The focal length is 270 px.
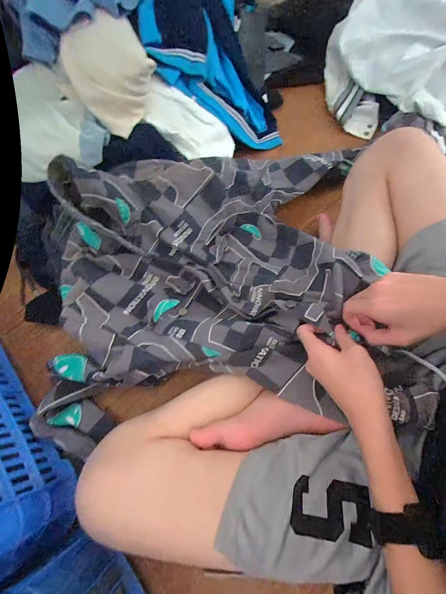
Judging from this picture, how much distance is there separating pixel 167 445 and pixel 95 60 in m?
0.59

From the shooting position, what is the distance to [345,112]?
687 mm

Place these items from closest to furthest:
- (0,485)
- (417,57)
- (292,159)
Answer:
1. (0,485)
2. (292,159)
3. (417,57)

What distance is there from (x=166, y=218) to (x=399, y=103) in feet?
2.12

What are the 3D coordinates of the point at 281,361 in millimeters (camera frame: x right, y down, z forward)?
(83, 93, 381)

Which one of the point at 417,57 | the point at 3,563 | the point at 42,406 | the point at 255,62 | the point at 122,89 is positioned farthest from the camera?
the point at 255,62

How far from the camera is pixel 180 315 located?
44.3cm

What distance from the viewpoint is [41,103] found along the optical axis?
1.568ft

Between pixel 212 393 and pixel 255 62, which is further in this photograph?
pixel 255 62

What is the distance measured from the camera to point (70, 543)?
0.993ft

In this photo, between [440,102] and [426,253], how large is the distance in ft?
1.62

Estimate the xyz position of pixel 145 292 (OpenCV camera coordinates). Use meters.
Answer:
(-0.128, -0.007, 0.439)

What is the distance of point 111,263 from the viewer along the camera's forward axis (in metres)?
0.43

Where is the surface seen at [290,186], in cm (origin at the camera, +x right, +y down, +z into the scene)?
(13.5, -22.0, 53.5)

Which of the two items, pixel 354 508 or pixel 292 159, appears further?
pixel 292 159

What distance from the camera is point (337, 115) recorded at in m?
0.69

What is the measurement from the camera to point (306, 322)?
1.248ft

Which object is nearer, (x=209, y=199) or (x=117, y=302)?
(x=117, y=302)

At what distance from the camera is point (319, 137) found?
675mm

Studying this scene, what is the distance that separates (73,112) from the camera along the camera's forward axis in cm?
46.6

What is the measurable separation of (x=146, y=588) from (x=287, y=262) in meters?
0.50

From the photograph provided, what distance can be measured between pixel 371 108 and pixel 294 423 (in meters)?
0.76

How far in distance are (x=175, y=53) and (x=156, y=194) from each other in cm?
26.1
